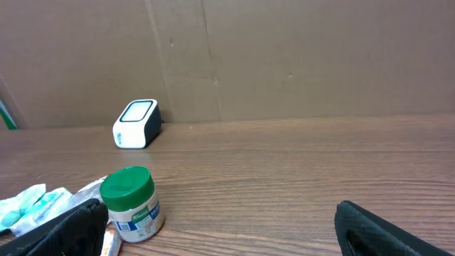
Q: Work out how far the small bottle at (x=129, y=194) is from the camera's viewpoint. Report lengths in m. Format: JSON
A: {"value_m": 0.281}
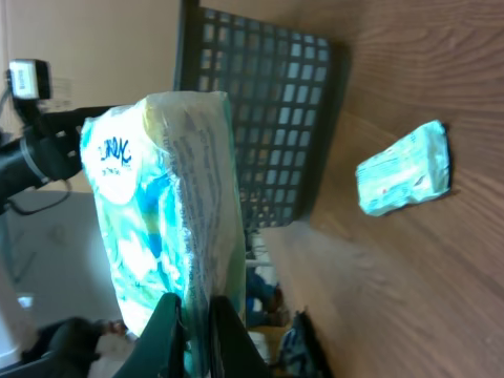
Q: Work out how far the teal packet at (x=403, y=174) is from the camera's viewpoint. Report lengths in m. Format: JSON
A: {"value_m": 0.367}
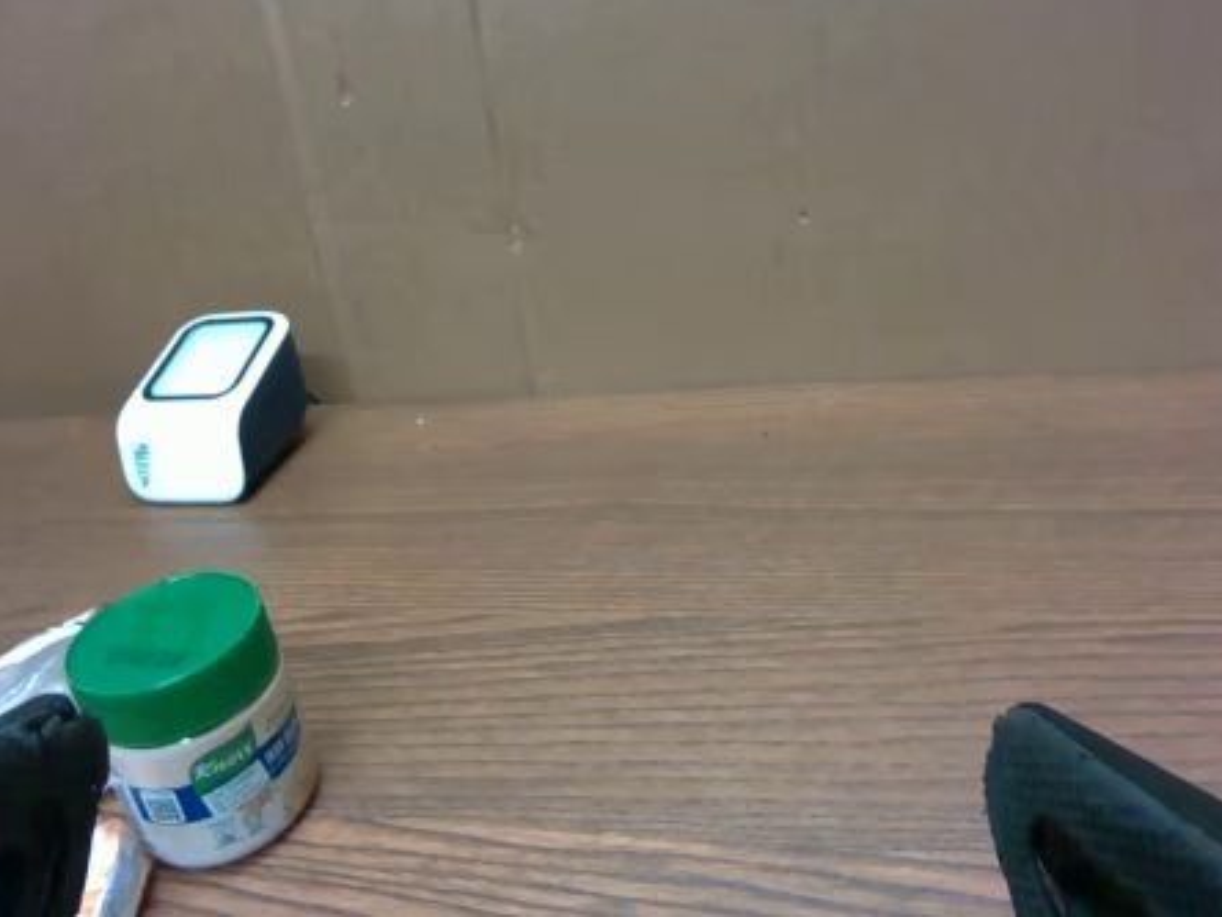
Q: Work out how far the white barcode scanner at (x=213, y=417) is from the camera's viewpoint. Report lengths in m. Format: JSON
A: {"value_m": 0.544}
